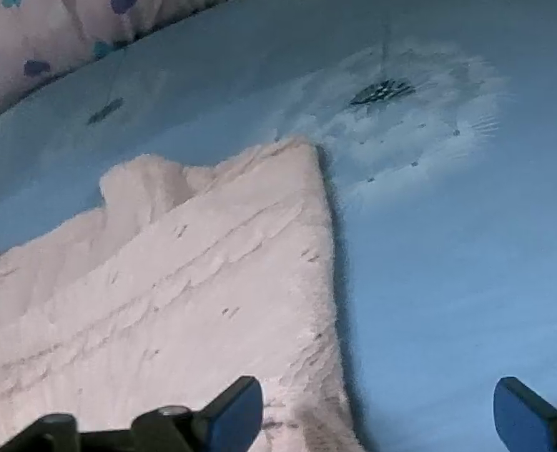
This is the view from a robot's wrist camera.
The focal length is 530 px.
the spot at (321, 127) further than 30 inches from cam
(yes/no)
no
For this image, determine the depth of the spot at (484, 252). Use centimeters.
22.4 centimeters
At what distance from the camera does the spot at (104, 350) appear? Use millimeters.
270 millimeters
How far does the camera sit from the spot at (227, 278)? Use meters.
0.254 meters
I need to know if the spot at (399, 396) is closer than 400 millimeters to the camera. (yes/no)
yes
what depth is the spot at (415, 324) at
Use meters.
0.212 meters
